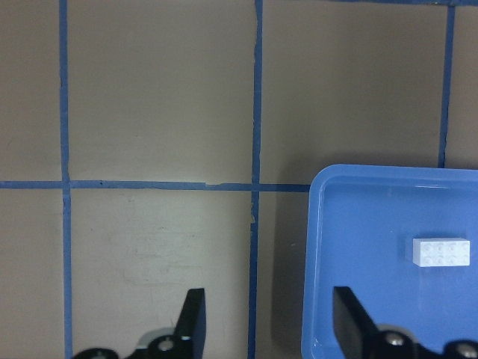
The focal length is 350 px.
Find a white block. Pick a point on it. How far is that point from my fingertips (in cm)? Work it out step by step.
Where the fingertips would meet: at (267, 305), depth ≈ 16.0 cm
White block: at (432, 252), depth ≈ 43.3 cm
Ahead = object depth − fingertip depth = 43.3 − 16.0 = 27.3 cm
Right of the fingertips ≈ 22.7 cm
Down from the fingertips ≈ 3.2 cm
Distance = √(ahead² + right² + down²) = √(27.3² + 22.7² + 3.2²) = 35.6 cm
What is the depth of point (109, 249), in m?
0.45
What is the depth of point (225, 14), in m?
0.43
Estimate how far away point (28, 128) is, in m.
0.43
